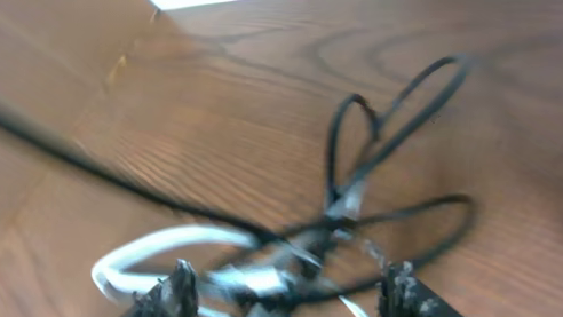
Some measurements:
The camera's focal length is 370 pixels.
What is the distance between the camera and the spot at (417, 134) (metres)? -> 0.316
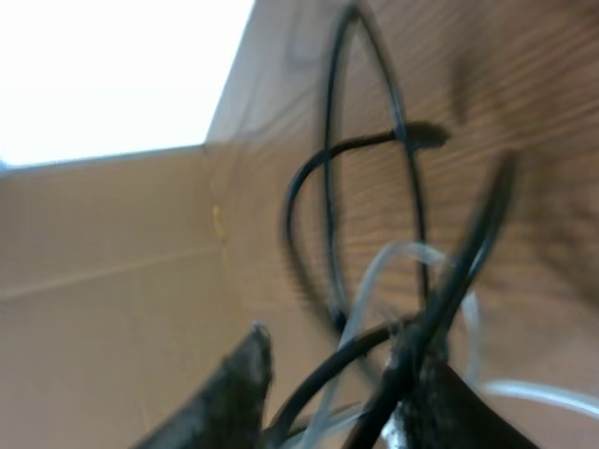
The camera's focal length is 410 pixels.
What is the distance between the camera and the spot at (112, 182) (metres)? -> 0.810
